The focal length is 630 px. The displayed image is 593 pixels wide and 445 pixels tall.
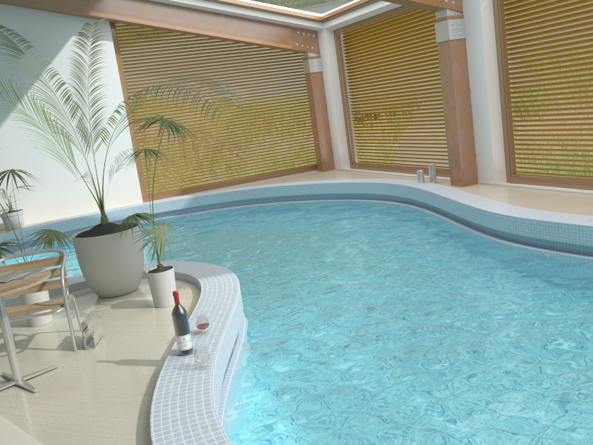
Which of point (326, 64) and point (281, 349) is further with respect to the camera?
point (326, 64)

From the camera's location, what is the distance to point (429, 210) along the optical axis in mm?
9521

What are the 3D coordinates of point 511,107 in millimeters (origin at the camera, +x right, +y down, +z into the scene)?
(3129, -1676, 9147)

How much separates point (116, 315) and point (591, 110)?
1349 cm

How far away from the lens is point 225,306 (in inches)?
202

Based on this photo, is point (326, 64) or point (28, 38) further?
point (326, 64)

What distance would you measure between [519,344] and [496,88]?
5.67 meters

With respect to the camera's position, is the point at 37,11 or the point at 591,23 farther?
the point at 37,11

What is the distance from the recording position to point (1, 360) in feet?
15.9

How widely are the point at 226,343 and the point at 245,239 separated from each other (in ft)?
15.8

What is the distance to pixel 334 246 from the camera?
809 cm

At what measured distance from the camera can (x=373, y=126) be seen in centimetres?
1325

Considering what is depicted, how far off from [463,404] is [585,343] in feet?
3.84

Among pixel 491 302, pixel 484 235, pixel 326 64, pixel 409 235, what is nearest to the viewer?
pixel 491 302

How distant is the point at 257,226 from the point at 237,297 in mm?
4873

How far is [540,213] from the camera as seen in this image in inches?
269

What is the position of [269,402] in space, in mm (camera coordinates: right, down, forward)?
(-173, 1172, 4102)

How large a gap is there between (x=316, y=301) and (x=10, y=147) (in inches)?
332

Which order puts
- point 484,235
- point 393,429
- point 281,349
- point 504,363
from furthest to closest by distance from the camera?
point 484,235
point 281,349
point 504,363
point 393,429

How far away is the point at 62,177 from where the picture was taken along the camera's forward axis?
1233 centimetres

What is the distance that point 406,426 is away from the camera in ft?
11.7

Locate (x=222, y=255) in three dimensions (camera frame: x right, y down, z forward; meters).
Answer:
(-1.00, 0.45, 8.47)

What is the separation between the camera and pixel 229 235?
386 inches
